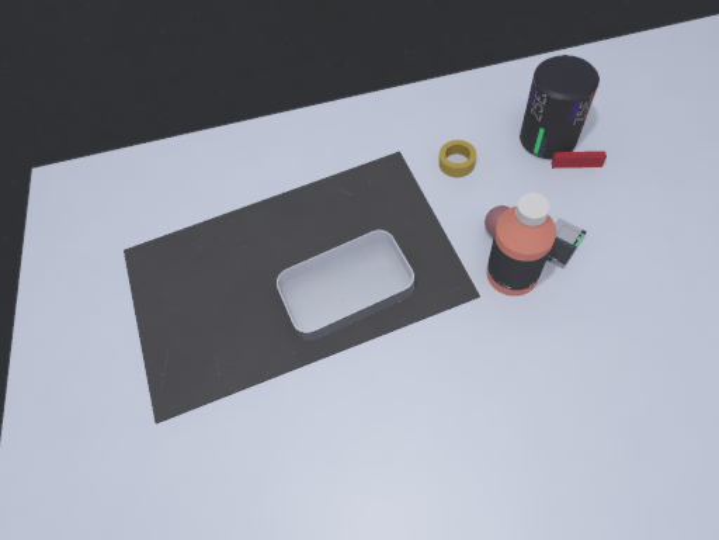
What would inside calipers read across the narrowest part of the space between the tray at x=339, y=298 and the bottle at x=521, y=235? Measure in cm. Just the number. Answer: 8.6
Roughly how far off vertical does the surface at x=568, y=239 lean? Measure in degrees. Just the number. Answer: 89
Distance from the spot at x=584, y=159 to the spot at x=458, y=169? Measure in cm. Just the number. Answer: 15.8
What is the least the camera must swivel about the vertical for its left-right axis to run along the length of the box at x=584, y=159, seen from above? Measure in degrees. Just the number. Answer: 2
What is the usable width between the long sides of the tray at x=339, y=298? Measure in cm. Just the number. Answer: 8.4
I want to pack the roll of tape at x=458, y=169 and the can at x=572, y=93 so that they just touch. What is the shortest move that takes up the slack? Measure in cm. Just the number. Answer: 6.6
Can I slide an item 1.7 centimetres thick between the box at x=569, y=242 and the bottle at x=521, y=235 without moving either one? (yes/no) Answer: No.
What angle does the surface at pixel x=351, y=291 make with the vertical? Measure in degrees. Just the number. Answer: 90
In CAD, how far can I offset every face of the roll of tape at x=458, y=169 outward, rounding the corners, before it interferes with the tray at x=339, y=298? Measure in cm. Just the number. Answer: 12.9
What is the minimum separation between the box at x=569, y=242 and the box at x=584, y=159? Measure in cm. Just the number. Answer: 8.3
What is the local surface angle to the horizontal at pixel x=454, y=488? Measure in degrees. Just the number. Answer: 0
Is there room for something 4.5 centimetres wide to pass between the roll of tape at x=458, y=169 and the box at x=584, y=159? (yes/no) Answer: Yes.
